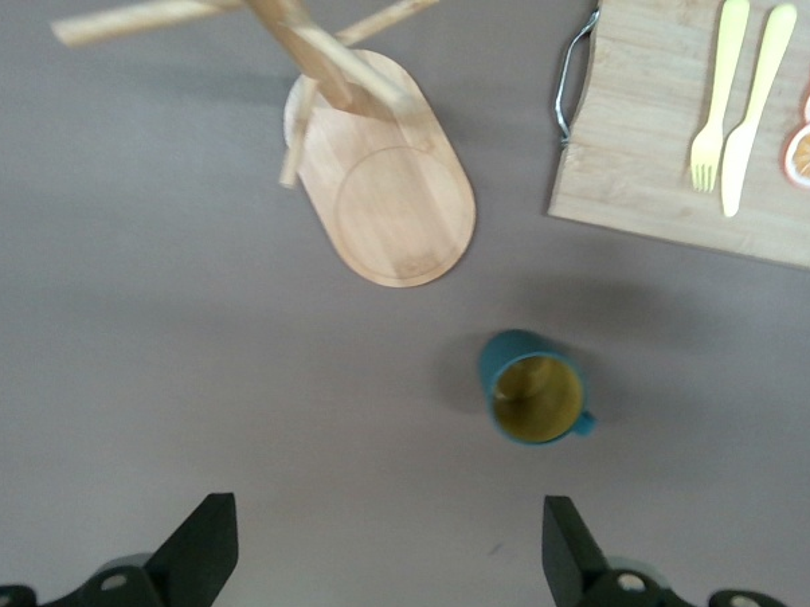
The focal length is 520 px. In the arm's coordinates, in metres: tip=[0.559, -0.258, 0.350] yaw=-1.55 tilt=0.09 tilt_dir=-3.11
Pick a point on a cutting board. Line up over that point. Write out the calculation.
Cutting board: at (622, 180)
Going straight down, the gripper lands at: (411, 325)
Error right in the image ≈ 0.195 m
Error up in the image ≈ 0.135 m
Image right, in the arm's axes = (cos(yaw), sin(yaw)) = (cos(-1.55), sin(-1.55)) = (0.021, -1.000)
Image up, in the arm's axes = (-sin(yaw), cos(yaw)) = (1.000, 0.021)
Move = error right × image right + error up × image up = 0.195 × (0.021, -1.000) + 0.135 × (1.000, 0.021) = (0.139, -0.192) m
New position = tip + move = (0.559, -0.258) + (0.139, -0.192) = (0.698, -0.450) m
Length of the move = √(0.139² + (-0.192)²) = 0.237 m
Lined up before moving (within 0.02 m)? 0.237 ≥ 0.02, so no
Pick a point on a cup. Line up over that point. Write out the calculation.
Cup: at (535, 390)
Going straight down, the gripper lands at: (411, 325)
Error right in the image ≈ 0.123 m
Error up in the image ≈ -0.066 m
Image right, in the arm's axes = (cos(yaw), sin(yaw)) = (cos(-1.55), sin(-1.55)) = (0.021, -1.000)
Image up, in the arm's axes = (-sin(yaw), cos(yaw)) = (1.000, 0.021)
Move = error right × image right + error up × image up = 0.123 × (0.021, -1.000) + (-0.066) × (1.000, 0.021) = (-0.063, -0.124) m
New position = tip + move = (0.559, -0.258) + (-0.063, -0.124) = (0.496, -0.382) m
Length of the move = √((-0.063)² + (-0.124)²) = 0.139 m
Lined up before moving (within 0.02 m)? 0.139 ≥ 0.02, so no
